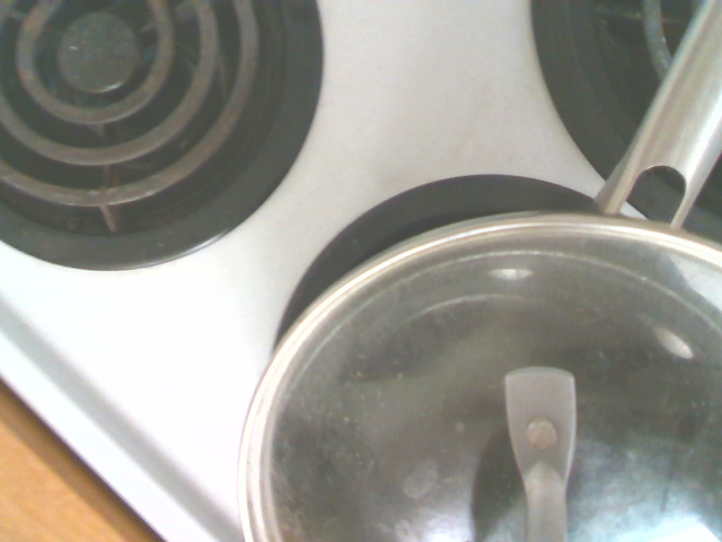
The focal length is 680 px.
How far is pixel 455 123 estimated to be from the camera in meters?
0.300

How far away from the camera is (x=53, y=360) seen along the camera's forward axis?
0.295 m

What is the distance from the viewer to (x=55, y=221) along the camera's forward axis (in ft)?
0.974

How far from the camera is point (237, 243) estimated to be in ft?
0.977

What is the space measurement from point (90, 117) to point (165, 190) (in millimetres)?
44

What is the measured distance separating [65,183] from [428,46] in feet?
0.549

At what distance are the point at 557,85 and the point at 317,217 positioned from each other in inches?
4.63

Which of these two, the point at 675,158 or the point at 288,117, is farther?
the point at 288,117

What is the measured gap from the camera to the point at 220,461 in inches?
11.50

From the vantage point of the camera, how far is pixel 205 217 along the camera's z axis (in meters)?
0.296

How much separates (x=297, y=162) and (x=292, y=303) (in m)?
0.062

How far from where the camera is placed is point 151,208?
0.295m

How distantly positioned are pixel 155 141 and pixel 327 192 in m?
0.076

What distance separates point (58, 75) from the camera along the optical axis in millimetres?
298

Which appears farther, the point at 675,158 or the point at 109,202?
the point at 109,202

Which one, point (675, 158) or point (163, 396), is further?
point (163, 396)

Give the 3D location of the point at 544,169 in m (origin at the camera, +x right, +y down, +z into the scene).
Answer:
(0.079, -0.041, 0.298)

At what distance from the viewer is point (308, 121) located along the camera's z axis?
0.976ft

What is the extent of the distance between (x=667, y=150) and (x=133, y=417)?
23.0cm

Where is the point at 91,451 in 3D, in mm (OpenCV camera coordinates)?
(-113, 78, 289)

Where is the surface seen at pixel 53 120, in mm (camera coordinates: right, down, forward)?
(-133, -62, 296)
